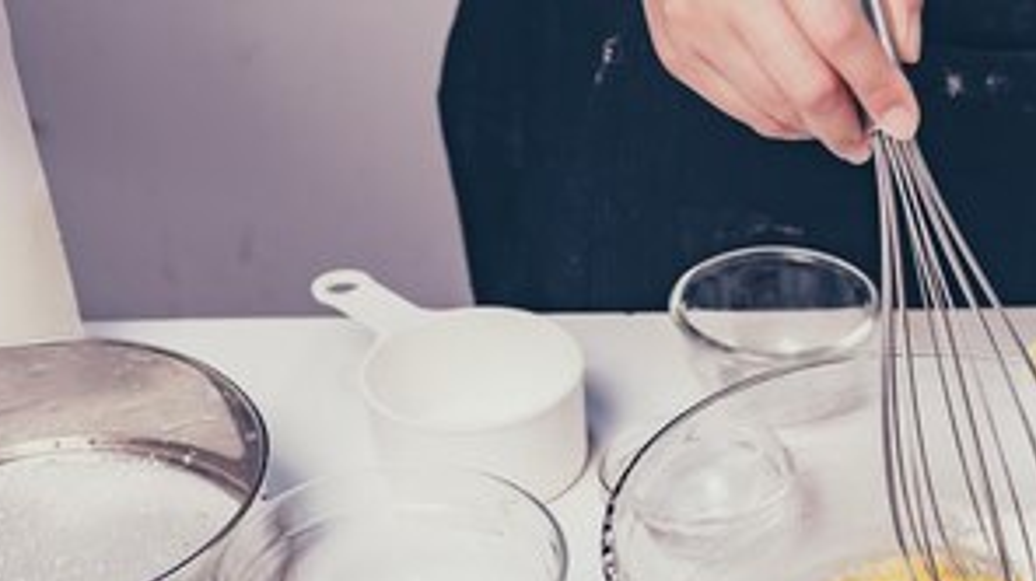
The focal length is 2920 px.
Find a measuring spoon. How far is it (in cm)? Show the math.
Pixel: (467, 383)
Endpoints: (313, 295), (582, 453)
Size in pixels = sqrt((582 - 313)^2 + (453 - 295)^2) = 312 px
Actual size: about 12.6 cm
Distance = focal length * actual size / size in pixels = 2920 * 12.6 / 312 = 117.9 cm
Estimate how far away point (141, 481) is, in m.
1.11
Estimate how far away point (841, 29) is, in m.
1.00
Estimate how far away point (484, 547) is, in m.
1.11
